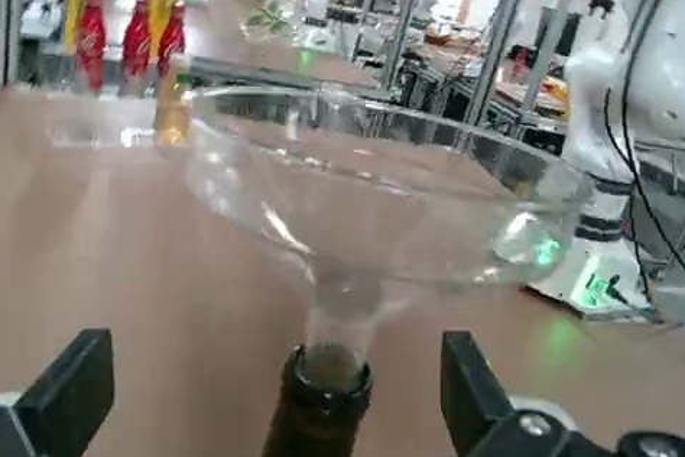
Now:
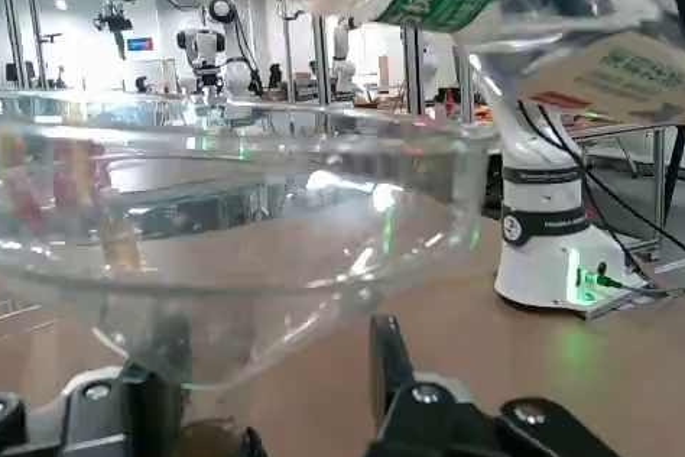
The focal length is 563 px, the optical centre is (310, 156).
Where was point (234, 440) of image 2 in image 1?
[364, 366]
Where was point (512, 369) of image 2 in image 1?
[502, 339]
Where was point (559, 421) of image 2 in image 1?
on the gripper
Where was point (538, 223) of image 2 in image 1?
hidden
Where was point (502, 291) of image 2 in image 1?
hidden
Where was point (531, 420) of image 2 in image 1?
on the gripper
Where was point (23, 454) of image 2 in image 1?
on the gripper
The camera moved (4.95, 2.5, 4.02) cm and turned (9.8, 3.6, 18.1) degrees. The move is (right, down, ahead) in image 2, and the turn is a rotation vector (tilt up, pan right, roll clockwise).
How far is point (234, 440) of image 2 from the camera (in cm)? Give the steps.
In image 1: (364, 366)
Lens distortion: small
Corrected for the turn = (364, 366) rotated by (-9.8, -3.6, -18.1) degrees = (415, 456)
Shift in x = 415 - 234 = 181 px
Pixels from centre = 415 - 310 = 105 px
Depth = (focal length * move right - pixels from centre * move ahead) / shift = (563 * 4.95 - 105 * 4.02) / 181 = (2786.85 - 422.1) / 181 = 2364.75 / 181 = 13.1 cm
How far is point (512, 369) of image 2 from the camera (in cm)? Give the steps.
In image 1: (502, 339)
Lens distortion: small
Corrected for the turn = (502, 339) rotated by (-9.8, -3.6, -18.1) degrees = (539, 377)
Shift in x = 539 - 512 = 27 px
Pixels from centre = 539 - 310 = 229 px
Depth = (focal length * move right - pixels from centre * move ahead) / shift = (563 * 4.95 - 229 * 4.02) / 27 = (2786.85 - 920.58) / 27 = 1866.27 / 27 = 69.1 cm
